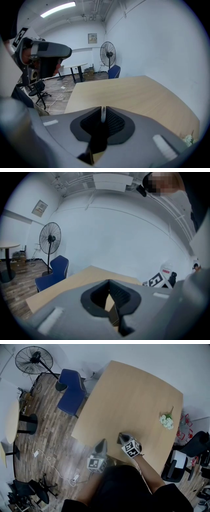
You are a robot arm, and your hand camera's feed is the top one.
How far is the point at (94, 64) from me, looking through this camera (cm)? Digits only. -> 260
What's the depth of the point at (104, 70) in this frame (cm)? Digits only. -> 284
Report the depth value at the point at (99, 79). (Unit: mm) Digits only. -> 2201
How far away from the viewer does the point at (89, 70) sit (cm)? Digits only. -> 249
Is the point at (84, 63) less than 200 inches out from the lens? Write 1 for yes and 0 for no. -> 1
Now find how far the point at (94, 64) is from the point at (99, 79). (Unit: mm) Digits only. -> 982
